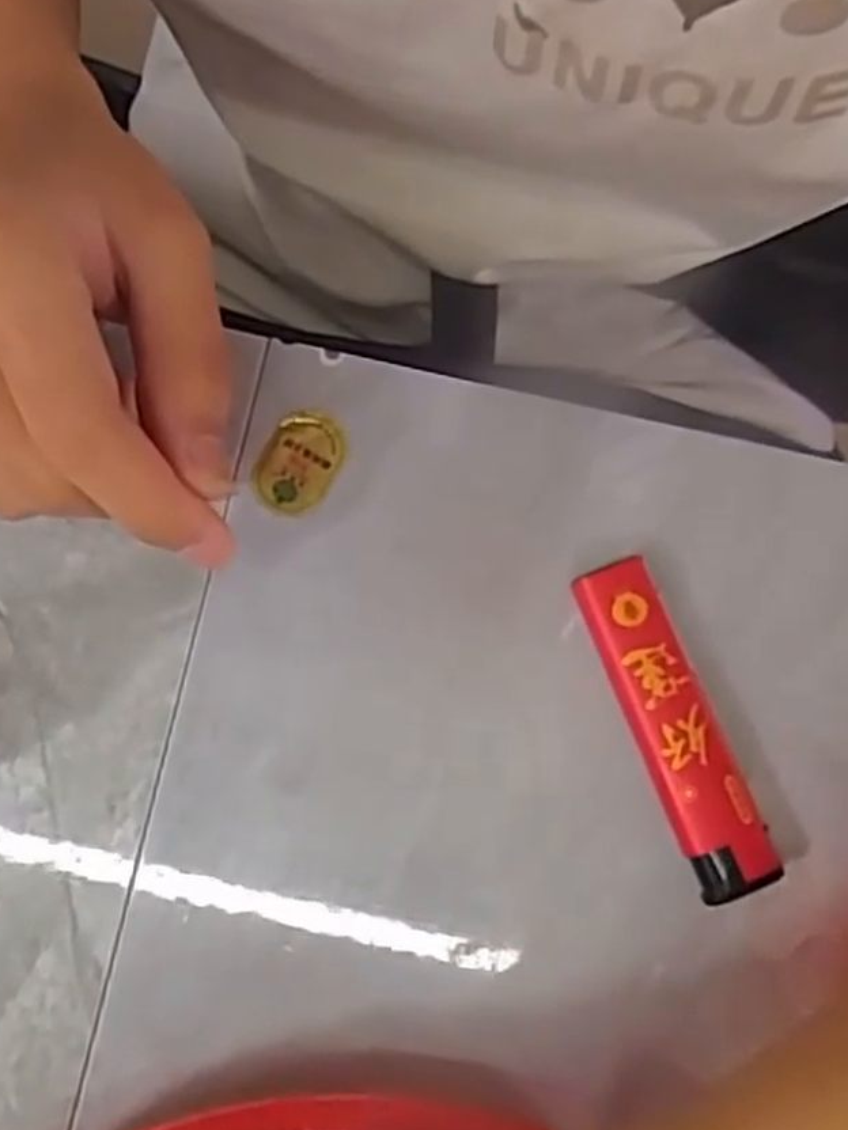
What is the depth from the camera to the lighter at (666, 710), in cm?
24.3
